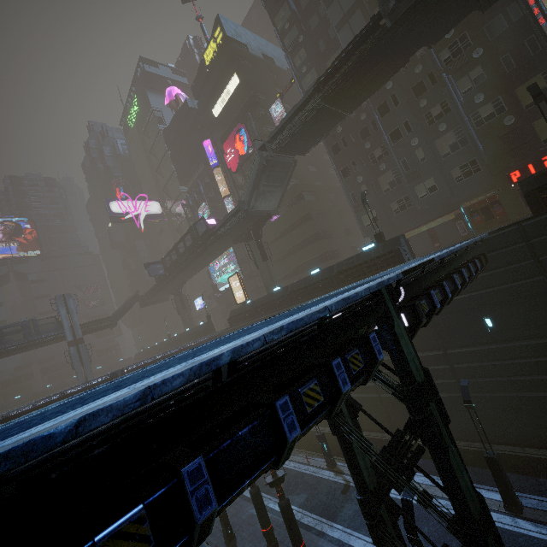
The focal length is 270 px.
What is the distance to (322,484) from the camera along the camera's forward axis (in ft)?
61.6

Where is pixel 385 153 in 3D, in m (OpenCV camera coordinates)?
(11.89, -12.70, 28.92)

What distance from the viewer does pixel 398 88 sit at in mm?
25547

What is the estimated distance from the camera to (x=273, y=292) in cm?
2947

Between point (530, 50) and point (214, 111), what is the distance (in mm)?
39708

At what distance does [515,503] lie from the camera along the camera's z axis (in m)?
12.2

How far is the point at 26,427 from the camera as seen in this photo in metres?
2.72

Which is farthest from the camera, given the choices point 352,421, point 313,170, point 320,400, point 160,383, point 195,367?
point 313,170

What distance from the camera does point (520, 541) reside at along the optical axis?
440 inches

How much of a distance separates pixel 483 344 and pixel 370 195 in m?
18.1

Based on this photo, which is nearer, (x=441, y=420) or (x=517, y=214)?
(x=441, y=420)

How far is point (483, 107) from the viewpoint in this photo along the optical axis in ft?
71.2

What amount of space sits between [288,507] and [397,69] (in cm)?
2939

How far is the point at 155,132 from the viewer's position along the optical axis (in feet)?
237

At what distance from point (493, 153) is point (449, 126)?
502 centimetres

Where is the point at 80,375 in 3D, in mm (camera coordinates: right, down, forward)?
(-31293, 16583, 44406)

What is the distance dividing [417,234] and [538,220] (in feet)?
47.9

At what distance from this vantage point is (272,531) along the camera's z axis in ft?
46.0

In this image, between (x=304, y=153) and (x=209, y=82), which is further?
(x=209, y=82)

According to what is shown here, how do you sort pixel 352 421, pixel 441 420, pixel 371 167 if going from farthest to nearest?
pixel 371 167 > pixel 352 421 > pixel 441 420

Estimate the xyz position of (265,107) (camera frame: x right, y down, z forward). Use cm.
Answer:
(-123, -2522, 4150)

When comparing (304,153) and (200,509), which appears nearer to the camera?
(200,509)

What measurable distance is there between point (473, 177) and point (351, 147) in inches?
469
